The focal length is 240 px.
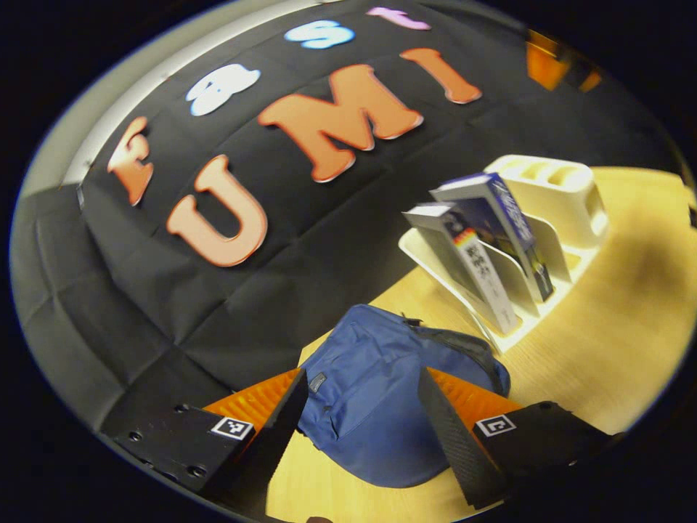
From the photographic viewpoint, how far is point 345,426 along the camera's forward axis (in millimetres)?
274

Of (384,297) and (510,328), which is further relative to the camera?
(384,297)

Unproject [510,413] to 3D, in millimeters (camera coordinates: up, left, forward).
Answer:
(-70, -65, 56)

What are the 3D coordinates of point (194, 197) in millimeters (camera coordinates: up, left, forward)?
(220, 465, 567)

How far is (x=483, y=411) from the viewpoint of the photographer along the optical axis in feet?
0.22

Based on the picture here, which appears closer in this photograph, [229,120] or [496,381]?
[496,381]

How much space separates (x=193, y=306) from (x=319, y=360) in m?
0.51

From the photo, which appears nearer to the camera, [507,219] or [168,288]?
[507,219]

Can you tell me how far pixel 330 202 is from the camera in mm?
618

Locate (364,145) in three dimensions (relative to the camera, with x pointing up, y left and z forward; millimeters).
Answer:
(351, -39, 548)

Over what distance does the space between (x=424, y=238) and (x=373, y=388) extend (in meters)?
0.33

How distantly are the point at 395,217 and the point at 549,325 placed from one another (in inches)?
20.19

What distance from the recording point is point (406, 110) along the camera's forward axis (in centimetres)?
49.5

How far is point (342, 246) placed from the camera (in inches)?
26.56

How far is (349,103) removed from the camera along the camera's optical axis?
0.49 meters

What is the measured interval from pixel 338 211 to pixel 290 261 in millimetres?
220

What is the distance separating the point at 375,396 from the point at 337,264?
45.8 centimetres

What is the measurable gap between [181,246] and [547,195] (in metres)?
0.98

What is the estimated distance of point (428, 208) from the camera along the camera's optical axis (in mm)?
324

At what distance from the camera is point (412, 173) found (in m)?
0.58

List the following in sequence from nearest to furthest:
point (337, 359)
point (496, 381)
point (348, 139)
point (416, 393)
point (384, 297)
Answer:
point (496, 381) < point (416, 393) < point (337, 359) < point (348, 139) < point (384, 297)

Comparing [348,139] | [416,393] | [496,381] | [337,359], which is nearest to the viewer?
[496,381]

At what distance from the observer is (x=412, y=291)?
26.04 inches
